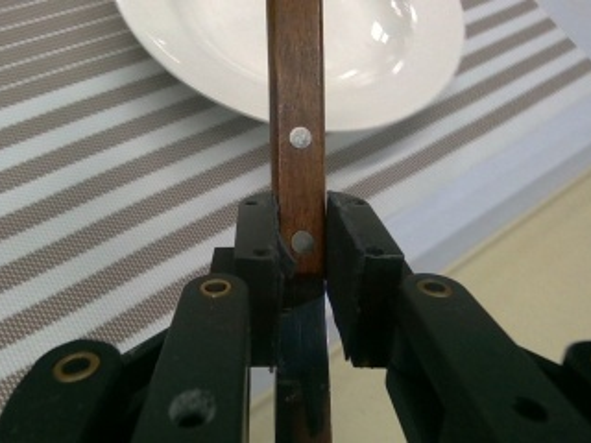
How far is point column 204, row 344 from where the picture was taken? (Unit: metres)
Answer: Roughly 0.058 metres.
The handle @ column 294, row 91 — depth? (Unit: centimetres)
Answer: Roughly 10.0 centimetres.
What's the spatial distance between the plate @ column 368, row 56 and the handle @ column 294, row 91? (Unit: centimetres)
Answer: Roughly 18.0 centimetres.
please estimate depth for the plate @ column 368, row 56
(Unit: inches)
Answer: Roughly 10.1 inches.
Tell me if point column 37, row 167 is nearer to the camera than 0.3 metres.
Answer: Yes.
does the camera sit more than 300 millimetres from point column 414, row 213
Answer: No.
